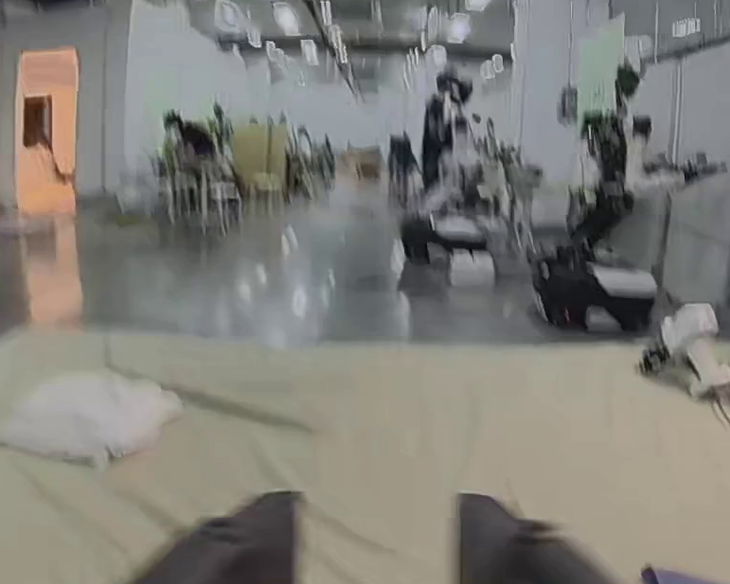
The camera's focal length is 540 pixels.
The estimated depth of the spot at pixel column 574, row 8 from the camera is 5.53 m.
The distance from the camera to the spot at pixel column 255, row 360 is 1.13 m.
Of the spot at pixel column 13, row 567 and the spot at pixel column 238, row 415, the one with the larger depth is the spot at pixel column 238, row 415.
Of the two, the spot at pixel column 191, row 246 and the spot at pixel column 40, row 132, the farther is the spot at pixel column 40, row 132.
The distance between the lens and the spot at pixel column 39, row 38 is 5.94 m.
From the spot at pixel column 238, row 415 to the spot at pixel column 191, row 246 it is 4.14 m.
The 3D distance between the spot at pixel column 40, row 132 and the spot at pixel column 13, row 567 comes to 7.49 m.
